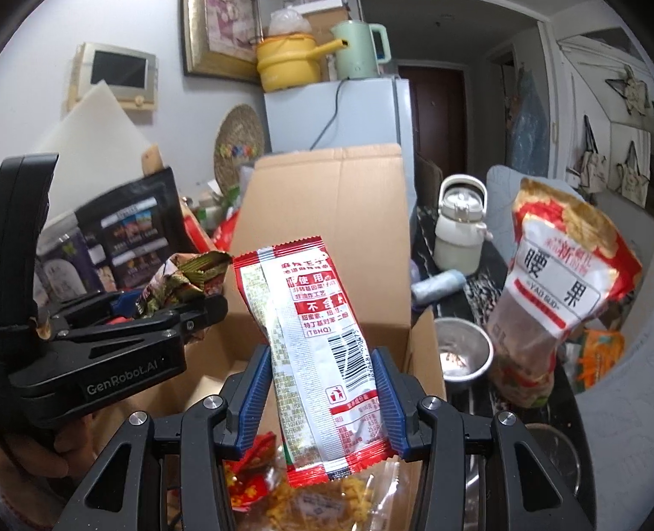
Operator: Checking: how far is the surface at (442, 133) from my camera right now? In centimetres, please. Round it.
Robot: Close to 307 centimetres.
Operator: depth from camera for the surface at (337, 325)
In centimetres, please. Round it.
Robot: 13 centimetres, roughly.
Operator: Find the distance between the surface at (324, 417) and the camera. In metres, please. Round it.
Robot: Estimated at 0.10 metres.
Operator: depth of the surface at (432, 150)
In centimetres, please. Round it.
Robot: Maybe 323 centimetres.
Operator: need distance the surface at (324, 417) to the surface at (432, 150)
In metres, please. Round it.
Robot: I'd say 3.85 metres.
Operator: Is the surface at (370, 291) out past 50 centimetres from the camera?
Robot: no
